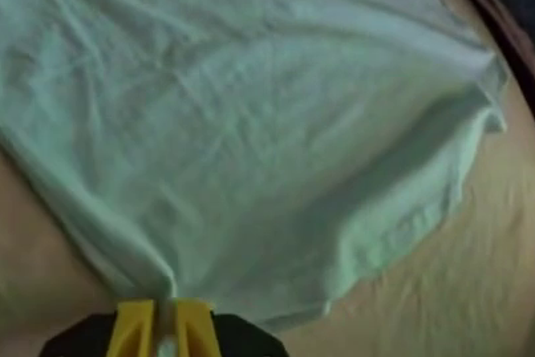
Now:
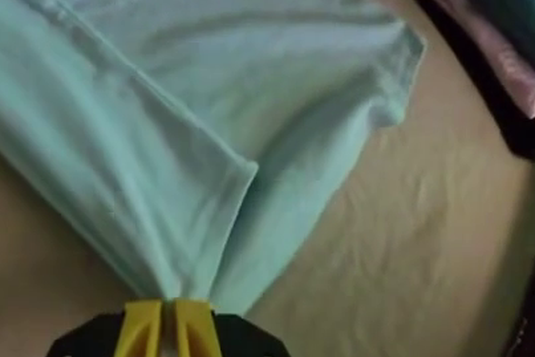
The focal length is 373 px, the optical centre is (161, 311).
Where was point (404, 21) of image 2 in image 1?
[493, 52]
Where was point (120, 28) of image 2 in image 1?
out of view
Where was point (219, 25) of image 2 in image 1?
[375, 14]
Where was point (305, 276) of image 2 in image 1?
[451, 246]
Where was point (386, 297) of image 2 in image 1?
[495, 275]
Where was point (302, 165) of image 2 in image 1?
[453, 151]
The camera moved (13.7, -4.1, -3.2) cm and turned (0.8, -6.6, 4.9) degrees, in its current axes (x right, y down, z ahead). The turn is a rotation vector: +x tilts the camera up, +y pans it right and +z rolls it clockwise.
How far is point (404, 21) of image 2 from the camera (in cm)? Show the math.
In image 1: (493, 52)
Lens distortion: too large to triangulate
Depth by eye ≈ 25.2 cm
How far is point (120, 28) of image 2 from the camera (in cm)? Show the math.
In image 1: out of view, so can't triangulate
Depth by eye ≈ 23.1 cm
